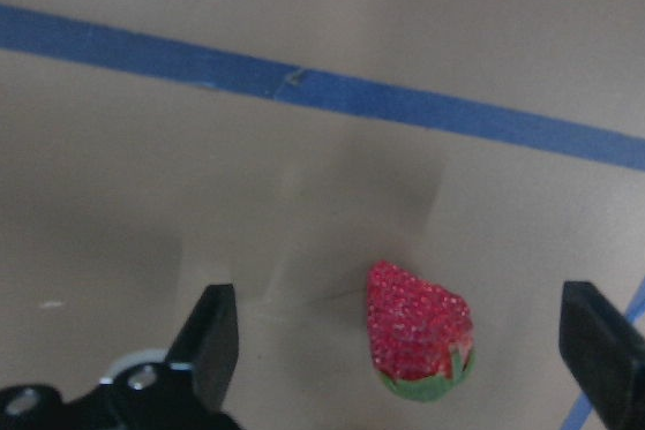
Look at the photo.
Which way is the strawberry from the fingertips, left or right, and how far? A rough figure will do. right by 5 mm
